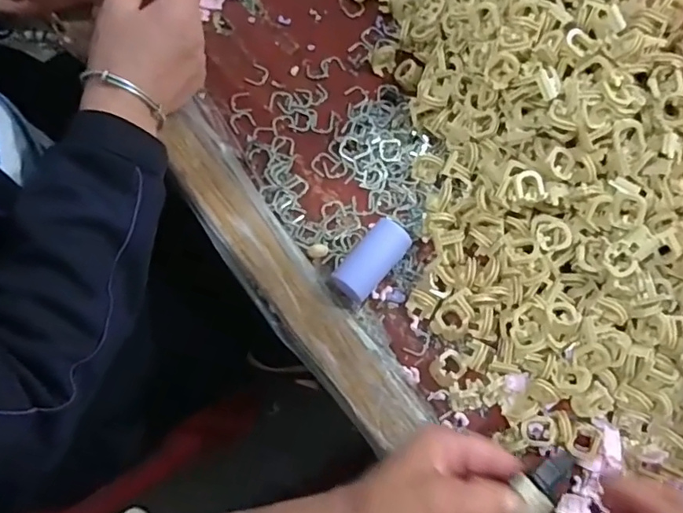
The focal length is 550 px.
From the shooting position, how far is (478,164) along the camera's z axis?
435 mm

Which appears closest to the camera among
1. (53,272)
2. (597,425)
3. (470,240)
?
(53,272)

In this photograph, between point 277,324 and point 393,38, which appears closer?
point 277,324

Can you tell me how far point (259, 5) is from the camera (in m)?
0.51

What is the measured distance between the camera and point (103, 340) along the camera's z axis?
35.1cm

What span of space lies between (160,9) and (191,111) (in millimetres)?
83

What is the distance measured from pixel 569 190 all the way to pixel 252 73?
0.29 meters

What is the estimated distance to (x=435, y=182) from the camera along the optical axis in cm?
44.8

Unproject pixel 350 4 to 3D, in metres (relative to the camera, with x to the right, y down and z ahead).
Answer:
(0.010, -0.232, 0.508)

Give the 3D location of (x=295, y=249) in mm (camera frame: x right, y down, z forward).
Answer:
(-35, -6, 427)

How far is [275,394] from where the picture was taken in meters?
1.07

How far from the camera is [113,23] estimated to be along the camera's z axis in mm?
394

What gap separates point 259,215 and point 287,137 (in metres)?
0.08

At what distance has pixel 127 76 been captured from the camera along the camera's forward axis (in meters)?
0.40

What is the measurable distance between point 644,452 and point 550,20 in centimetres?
32.3

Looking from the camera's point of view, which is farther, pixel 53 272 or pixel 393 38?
pixel 393 38

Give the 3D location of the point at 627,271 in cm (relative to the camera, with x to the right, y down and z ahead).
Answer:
(20.6, 1.0, 38.3)

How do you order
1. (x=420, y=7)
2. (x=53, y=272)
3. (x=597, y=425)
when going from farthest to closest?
(x=420, y=7) → (x=597, y=425) → (x=53, y=272)

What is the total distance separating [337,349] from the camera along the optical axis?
40.3 centimetres

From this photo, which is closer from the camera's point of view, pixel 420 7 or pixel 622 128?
pixel 622 128

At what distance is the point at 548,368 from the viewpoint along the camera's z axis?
386 mm

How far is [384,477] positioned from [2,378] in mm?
214

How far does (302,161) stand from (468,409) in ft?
0.78
